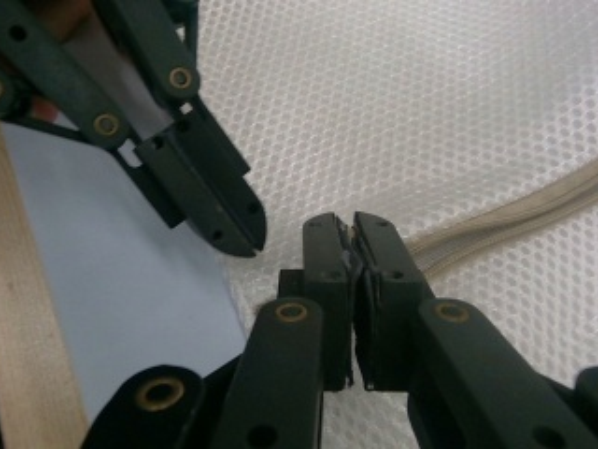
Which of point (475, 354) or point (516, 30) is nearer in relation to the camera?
point (475, 354)

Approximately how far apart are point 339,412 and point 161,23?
9.7 cm

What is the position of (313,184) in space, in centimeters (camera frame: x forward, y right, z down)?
(12.0, 0.4, -1.2)

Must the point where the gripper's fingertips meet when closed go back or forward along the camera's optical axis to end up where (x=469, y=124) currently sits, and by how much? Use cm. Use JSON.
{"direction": "forward", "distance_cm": 2.2}

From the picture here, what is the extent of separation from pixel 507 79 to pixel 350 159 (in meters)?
0.064

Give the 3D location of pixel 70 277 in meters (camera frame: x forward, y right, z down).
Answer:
(0.129, -0.072, 0.017)

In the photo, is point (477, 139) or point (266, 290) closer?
point (266, 290)

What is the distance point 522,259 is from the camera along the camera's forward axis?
0.115 meters

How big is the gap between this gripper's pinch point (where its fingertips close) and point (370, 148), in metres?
0.041

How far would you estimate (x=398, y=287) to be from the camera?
72mm

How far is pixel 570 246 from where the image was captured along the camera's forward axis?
11.5cm

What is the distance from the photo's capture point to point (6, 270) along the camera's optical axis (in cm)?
14.8

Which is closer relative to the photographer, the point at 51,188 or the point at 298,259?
the point at 298,259

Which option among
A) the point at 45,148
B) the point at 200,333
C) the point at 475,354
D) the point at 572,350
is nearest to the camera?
the point at 475,354

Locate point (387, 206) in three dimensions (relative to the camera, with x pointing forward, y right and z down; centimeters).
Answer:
(10.8, 2.4, -0.5)

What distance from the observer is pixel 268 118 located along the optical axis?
0.139 metres

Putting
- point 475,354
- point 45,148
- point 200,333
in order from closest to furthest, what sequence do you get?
point 475,354 < point 200,333 < point 45,148

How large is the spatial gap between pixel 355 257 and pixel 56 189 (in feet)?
0.356

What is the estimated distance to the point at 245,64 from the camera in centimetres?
14.6

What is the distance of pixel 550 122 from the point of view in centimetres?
12.8

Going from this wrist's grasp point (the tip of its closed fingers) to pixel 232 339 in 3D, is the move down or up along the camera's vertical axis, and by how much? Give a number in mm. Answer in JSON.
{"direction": "down", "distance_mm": 27}

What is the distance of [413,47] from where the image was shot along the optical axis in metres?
0.147

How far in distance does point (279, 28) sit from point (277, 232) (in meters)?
0.085

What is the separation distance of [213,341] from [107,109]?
0.069 meters

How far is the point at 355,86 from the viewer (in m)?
0.144

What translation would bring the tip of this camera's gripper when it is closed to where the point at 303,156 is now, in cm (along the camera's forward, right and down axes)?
(2.3, -1.1, -2.9)
